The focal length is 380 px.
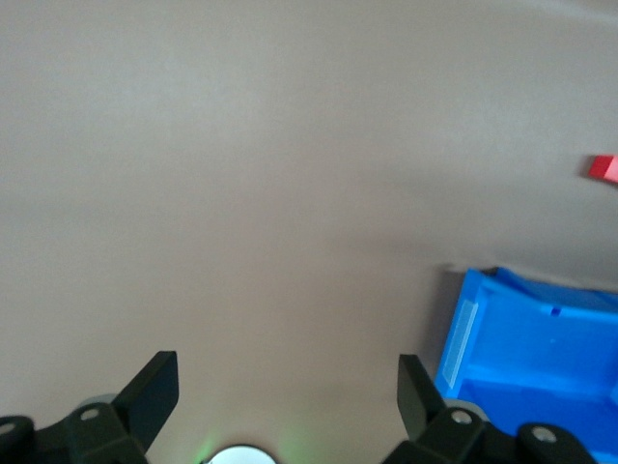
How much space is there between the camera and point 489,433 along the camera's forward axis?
0.103 m

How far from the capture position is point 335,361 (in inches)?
26.57

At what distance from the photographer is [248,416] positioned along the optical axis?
704mm

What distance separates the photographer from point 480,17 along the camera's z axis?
1.773 feet

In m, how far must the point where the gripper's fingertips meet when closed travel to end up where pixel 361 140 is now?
0.475

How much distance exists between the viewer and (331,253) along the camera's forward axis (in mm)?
626

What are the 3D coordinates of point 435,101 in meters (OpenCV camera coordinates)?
(0.189, -0.204, 0.567)

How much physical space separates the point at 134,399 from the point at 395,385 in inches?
25.52

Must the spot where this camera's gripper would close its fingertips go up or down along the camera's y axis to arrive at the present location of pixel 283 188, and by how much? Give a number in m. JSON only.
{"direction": "up", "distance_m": 0.138}

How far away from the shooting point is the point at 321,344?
667mm

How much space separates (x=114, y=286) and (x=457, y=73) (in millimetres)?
654

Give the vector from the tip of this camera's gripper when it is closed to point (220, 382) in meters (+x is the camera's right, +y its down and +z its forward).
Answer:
(-0.158, 0.206, 0.522)

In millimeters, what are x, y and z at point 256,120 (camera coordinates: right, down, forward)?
(-85, -178, 574)

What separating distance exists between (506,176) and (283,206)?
360mm

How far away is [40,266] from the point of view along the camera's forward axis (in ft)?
2.075

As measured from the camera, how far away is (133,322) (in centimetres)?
65.7

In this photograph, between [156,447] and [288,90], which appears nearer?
[288,90]

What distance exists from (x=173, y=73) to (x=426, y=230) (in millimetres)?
464

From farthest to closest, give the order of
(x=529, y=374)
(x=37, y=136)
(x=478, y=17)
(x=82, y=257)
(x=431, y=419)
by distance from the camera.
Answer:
1. (x=529, y=374)
2. (x=82, y=257)
3. (x=37, y=136)
4. (x=478, y=17)
5. (x=431, y=419)

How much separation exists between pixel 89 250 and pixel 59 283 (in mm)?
85

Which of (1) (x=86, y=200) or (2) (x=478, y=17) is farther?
(1) (x=86, y=200)

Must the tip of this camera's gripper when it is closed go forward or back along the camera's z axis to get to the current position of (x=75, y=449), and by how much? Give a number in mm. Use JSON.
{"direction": "back", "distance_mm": 73}

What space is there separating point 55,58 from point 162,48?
0.531ft

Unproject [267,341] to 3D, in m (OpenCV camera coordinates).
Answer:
(-0.078, 0.188, 0.666)

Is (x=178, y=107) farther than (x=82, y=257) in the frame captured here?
No

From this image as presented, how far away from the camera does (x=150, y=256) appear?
628 mm

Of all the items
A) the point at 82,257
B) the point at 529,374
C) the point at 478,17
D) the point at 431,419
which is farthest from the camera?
the point at 529,374
